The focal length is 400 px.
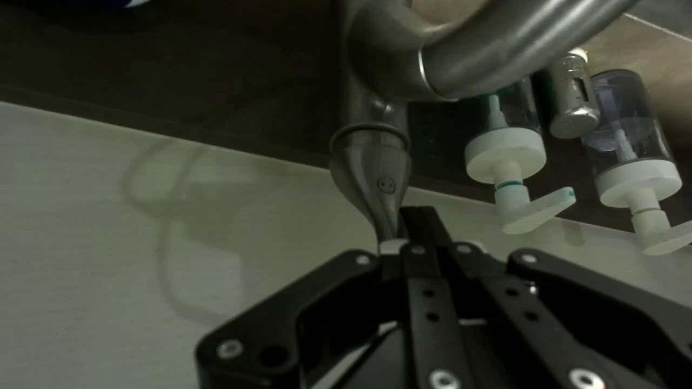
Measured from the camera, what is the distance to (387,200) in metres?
0.211

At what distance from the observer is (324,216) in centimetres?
32.8

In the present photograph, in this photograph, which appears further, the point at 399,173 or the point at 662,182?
the point at 662,182

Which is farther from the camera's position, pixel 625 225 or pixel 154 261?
pixel 625 225

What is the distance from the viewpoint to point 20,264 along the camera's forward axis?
24.8 cm

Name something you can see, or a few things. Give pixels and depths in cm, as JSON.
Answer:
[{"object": "faucet handle", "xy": [380, 192], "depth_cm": 21.3}]

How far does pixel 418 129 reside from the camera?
0.356 metres

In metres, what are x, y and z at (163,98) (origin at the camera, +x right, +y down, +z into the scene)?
(-0.142, -0.075, 0.304)

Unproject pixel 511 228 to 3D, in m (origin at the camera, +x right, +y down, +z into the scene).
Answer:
(0.117, 0.024, 0.285)

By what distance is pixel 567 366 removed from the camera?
72 mm

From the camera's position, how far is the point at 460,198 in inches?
15.09

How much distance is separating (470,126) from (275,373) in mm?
278

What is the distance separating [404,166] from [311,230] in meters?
0.121

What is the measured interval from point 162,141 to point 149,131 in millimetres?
12

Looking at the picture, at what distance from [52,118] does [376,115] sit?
235 mm

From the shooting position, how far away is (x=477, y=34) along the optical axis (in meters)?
0.128

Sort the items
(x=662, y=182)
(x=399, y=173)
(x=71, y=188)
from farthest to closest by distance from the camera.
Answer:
(x=662, y=182)
(x=71, y=188)
(x=399, y=173)

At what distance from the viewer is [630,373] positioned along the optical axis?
3.12 inches
